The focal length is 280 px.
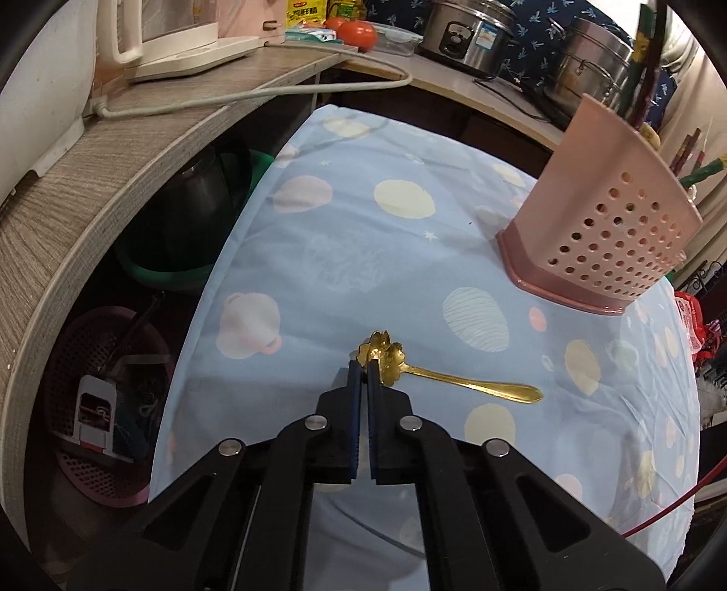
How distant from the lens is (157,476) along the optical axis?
9.1cm

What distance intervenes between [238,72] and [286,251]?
0.211 meters

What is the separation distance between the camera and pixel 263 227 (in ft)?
0.585

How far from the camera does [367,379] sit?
11.1 centimetres

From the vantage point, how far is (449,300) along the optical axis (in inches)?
6.63

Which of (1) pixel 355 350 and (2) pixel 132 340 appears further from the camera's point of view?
(2) pixel 132 340

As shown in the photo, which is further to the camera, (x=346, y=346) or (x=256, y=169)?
(x=256, y=169)

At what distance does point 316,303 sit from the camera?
152 millimetres

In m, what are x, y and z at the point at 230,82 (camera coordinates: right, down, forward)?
(-0.118, -0.187, 0.172)

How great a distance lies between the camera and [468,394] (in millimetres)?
138

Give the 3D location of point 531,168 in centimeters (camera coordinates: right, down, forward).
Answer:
(37.7, -28.3, 50.0)

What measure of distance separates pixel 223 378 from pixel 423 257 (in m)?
0.142

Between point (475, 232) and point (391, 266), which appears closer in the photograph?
point (391, 266)

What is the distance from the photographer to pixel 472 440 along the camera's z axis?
0.125 metres

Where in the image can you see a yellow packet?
(306, 10)

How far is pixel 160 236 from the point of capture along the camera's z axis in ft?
0.991

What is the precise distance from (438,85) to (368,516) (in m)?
0.538

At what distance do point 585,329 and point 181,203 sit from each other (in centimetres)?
46.7
